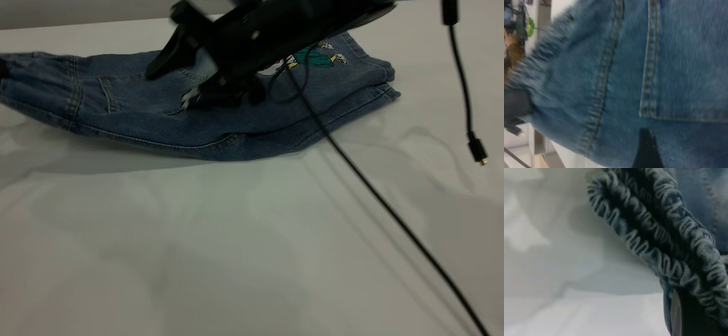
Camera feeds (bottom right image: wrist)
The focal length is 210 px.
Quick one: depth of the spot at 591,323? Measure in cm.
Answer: The estimated depth of the spot at 591,323 from the camera is 22.0 cm.
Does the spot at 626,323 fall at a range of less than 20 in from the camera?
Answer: yes
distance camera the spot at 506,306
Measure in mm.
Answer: Along the camera's viewing axis, the spot at 506,306 is 172 mm out.
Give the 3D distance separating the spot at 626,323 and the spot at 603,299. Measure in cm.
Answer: The spot at 626,323 and the spot at 603,299 sit about 4.6 cm from each other.
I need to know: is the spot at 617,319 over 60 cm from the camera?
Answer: no
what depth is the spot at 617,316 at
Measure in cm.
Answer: From the lens, the spot at 617,316 is about 23.5 cm away.
